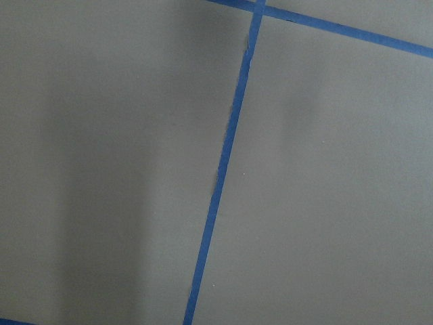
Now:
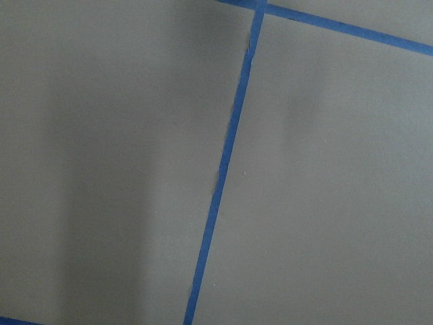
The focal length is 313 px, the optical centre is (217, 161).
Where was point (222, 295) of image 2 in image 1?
[222, 295]
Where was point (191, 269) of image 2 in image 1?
[190, 269]
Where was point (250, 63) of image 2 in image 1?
[249, 64]
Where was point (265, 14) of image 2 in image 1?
[263, 16]
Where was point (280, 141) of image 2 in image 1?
[279, 142]
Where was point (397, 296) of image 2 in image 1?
[395, 295]
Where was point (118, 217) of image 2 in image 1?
[118, 218]
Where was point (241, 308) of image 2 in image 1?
[240, 308]
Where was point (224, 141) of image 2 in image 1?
[223, 142]
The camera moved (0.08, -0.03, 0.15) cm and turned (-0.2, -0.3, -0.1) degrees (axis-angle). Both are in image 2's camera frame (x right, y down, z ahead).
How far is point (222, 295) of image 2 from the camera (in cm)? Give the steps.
In image 1: (222, 295)
Lens distortion: small
Without the rotation = (222, 295) rotated by (0.2, 0.3, 0.1) degrees = (223, 294)
Parallax in x = 223 - 222 = 1 px, too small to triangulate
Estimated depth ≈ 36.3 cm
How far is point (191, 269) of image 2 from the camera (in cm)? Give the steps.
In image 1: (190, 269)
Lens distortion: small
Without the rotation = (190, 269) rotated by (0.2, 0.3, 0.1) degrees = (191, 268)
Parallax in y = 268 - 269 = -1 px, too small to triangulate
Estimated depth ≈ 35.7 cm
